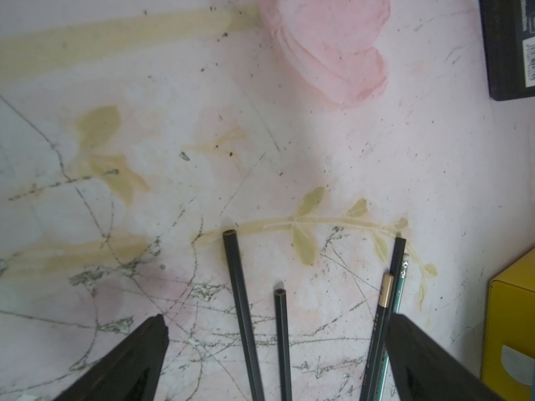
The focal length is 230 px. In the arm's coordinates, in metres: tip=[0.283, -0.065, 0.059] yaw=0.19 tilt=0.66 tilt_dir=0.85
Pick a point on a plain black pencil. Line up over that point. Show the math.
Plain black pencil: pixel (231, 243)
Going straight down, the gripper lands at: (240, 291)
Gap right in the image ≈ -0.004 m
Gap up in the image ≈ 0.025 m
Image right, in the arm's axes = (cos(yaw), sin(yaw)) = (cos(0.19), sin(0.19)) = (0.982, 0.189)
Image up, in the arm's axes = (-sin(yaw), cos(yaw)) = (-0.189, 0.982)
Move = gap right × image right + gap up × image up = -0.004 × (0.982, 0.189) + 0.025 × (-0.189, 0.982) = (-0.009, 0.024) m
Goal = tip + move = (0.283, -0.065) + (-0.009, 0.024) = (0.274, -0.041) m
Distance to move = √((-0.009)² + 0.024²) = 0.026 m
Lined up before moving (within 0.02 m)? 0.026 ≥ 0.02, so no
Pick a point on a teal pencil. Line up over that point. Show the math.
Teal pencil: pixel (405, 259)
Going straight down, the gripper lands at: (240, 291)
Gap right in the image ≈ 0.157 m
Gap up in the image ≈ -0.012 m, after correcting for the viewing angle (in raw pixels, the point is above the landing spot)
Image right, in the arm's axes = (cos(yaw), sin(yaw)) = (cos(0.19), sin(0.19)) = (0.982, 0.189)
Image up, in the arm's axes = (-sin(yaw), cos(yaw)) = (-0.189, 0.982)
Move = gap right × image right + gap up × image up = 0.157 × (0.982, 0.189) + (-0.012) × (-0.189, 0.982) = (0.156, 0.018) m
Goal = tip + move = (0.283, -0.065) + (0.156, 0.018) = (0.439, -0.047) m
Distance to move = √(0.156² + 0.018²) = 0.157 m
Lined up before moving (within 0.02 m)? 0.157 ≥ 0.02, so no
